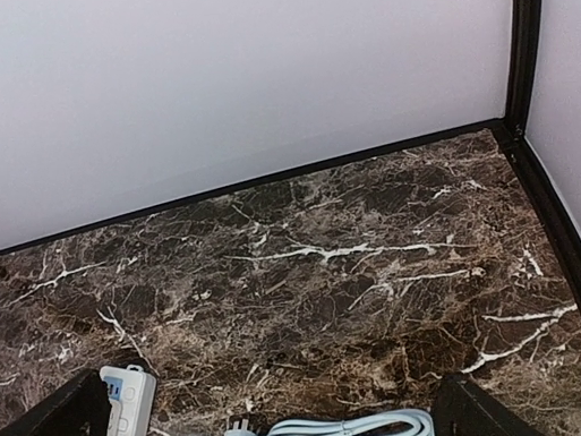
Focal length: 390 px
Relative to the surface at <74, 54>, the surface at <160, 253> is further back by fifteen centimetres.
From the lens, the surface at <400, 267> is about forty-five centimetres away.
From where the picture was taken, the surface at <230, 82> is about forty-nine centimetres away.
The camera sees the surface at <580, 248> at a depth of forty-one centimetres.
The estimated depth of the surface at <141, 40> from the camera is forty-two centimetres.
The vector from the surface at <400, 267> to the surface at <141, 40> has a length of forty-three centimetres.
